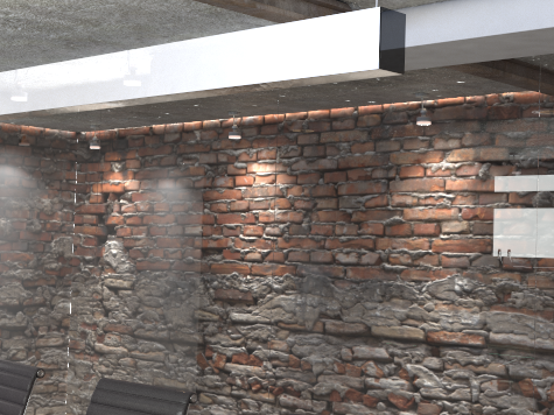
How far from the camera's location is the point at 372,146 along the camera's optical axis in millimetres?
4772

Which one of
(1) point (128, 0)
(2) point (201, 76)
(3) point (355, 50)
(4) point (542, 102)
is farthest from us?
(4) point (542, 102)

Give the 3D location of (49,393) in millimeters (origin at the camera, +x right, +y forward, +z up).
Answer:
(-1404, 6449, -1149)

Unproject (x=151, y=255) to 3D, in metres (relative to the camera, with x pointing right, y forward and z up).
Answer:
(-0.71, 5.84, -0.27)

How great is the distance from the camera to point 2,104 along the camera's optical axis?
269cm

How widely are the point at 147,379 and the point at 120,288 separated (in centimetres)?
57

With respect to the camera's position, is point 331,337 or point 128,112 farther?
point 128,112

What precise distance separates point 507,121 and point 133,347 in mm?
2669

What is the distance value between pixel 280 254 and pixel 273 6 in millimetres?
2036

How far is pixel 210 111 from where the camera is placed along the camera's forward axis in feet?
18.3

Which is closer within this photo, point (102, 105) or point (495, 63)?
point (102, 105)

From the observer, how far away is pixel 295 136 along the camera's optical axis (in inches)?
201

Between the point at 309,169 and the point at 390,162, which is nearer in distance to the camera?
the point at 390,162

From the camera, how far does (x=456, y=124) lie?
445 cm

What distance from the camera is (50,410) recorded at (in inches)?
253

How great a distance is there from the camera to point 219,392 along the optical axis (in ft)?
17.7

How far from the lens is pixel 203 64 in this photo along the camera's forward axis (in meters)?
2.16

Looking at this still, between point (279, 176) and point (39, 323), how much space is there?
2235mm

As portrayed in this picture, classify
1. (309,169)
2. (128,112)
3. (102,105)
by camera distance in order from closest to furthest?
(102,105) → (309,169) → (128,112)

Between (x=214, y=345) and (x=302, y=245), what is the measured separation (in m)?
0.81

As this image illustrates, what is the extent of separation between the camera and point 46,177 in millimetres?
6603

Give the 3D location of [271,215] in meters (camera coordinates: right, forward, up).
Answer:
(-0.03, 5.20, -0.04)

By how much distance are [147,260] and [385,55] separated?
417 cm
